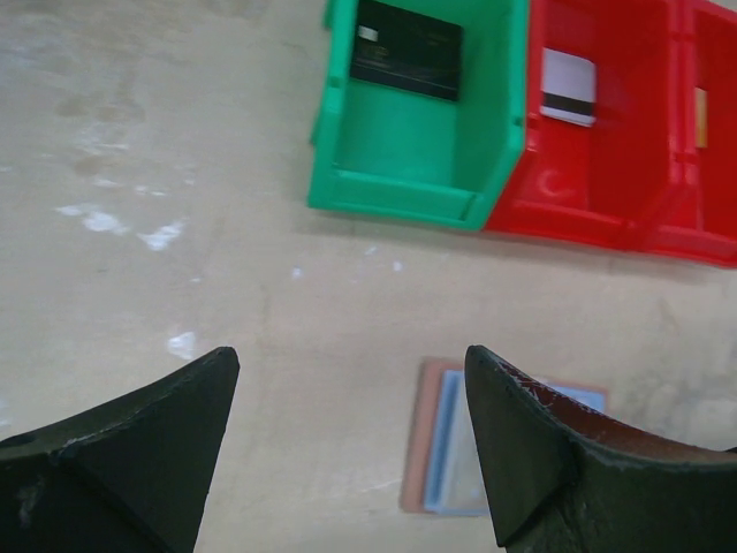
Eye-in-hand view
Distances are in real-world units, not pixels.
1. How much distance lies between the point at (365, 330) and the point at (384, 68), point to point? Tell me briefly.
approx 7.5 inches
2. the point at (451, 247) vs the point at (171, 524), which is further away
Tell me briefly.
The point at (451, 247), by depth.
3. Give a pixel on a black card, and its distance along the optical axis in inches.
(405, 48), 13.1 inches
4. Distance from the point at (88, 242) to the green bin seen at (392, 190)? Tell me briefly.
Roughly 7.5 inches in a straight line.
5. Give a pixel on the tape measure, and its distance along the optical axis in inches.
This image doesn't seem to have a tape measure in it.
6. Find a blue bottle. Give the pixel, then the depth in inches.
I can't see the blue bottle here.
